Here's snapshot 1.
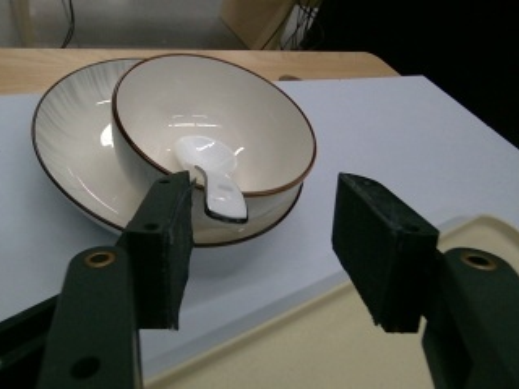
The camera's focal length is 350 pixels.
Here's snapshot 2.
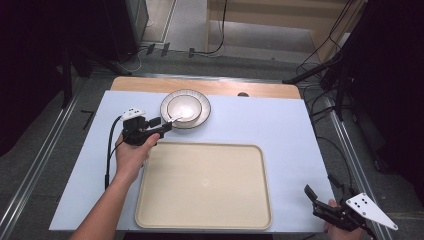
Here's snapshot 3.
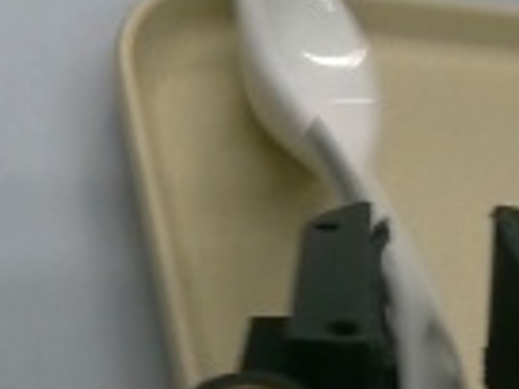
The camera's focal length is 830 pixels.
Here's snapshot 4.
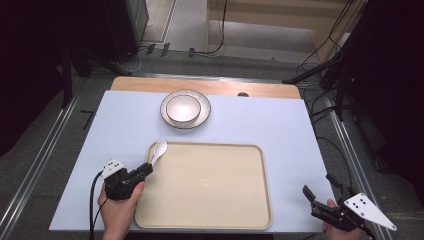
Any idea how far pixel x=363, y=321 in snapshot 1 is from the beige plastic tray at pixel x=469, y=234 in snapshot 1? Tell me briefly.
~16.4 cm
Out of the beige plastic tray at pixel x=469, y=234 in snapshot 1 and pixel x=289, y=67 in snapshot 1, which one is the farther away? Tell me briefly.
Pixel x=289, y=67 in snapshot 1 is further.
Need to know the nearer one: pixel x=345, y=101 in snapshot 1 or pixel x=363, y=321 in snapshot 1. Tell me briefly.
I'd say pixel x=363, y=321 in snapshot 1.
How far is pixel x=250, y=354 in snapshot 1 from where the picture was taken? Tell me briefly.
That's 18.1 cm.
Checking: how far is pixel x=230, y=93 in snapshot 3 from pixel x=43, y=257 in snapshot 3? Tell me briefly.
About 5.6 cm apart.
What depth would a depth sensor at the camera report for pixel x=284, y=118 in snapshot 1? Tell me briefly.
About 22.3 cm.
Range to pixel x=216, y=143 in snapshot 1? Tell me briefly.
Depth: 22.6 cm.
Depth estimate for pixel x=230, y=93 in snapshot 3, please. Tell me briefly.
The depth is 18.1 cm.
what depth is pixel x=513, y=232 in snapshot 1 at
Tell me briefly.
Maybe 33.8 cm.
